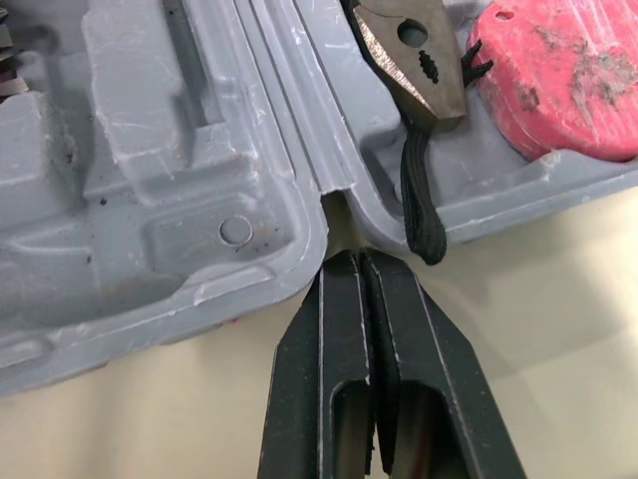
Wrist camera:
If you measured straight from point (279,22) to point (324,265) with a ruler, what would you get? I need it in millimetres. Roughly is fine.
65 mm
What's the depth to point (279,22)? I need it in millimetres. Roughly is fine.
101 mm
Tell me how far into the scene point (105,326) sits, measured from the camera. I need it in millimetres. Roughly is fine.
72 mm
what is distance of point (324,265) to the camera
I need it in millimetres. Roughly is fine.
88 mm
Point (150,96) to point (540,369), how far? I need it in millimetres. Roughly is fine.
118 mm
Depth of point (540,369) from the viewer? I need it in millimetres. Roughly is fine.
98 mm
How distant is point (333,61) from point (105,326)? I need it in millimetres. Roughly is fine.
81 mm
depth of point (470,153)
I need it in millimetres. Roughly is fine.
104 mm
